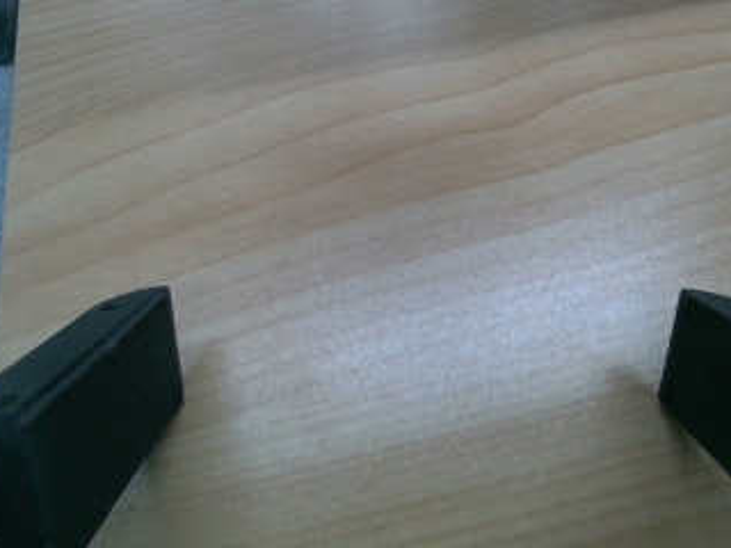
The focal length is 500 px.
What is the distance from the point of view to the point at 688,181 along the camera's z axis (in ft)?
0.39

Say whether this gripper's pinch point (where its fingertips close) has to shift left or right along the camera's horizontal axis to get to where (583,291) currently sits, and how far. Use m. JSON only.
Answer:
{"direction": "right", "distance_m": 0.036}

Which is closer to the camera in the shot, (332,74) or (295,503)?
(295,503)

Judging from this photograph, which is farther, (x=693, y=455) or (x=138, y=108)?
(x=138, y=108)

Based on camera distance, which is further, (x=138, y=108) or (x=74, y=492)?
(x=138, y=108)

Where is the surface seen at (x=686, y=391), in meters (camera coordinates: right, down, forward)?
(0.053, 0.019, 0.080)

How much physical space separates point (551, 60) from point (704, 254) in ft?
0.22

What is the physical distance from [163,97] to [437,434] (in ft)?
0.37

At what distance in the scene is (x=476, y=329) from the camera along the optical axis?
0.342 feet

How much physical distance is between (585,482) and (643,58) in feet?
0.39

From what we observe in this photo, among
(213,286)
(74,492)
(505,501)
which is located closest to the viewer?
(74,492)

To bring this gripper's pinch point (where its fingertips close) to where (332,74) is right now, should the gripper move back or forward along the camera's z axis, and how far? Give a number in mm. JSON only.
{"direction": "forward", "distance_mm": 24}

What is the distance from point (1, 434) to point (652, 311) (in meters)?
0.11

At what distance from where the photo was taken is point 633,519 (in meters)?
0.09

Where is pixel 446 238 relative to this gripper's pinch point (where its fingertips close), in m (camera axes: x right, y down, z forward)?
(0.006, -0.016, 0.001)

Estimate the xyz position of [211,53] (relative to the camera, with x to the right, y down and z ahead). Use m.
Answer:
(-0.044, -0.063, 0.142)

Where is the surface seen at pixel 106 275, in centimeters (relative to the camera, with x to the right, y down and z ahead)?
(-5.8, 0.0, 11.2)

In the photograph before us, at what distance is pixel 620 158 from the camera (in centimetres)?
12.3

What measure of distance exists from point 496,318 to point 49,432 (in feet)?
0.27

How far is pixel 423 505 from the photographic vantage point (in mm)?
90

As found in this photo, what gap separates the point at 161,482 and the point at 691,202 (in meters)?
0.13

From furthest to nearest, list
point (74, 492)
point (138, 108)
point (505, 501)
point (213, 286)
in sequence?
point (138, 108), point (213, 286), point (505, 501), point (74, 492)

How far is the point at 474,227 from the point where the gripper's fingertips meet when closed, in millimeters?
23

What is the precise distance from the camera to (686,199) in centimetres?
11.7

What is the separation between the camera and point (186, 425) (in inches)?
3.84

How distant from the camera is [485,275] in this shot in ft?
0.36

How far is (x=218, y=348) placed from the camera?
0.342 feet
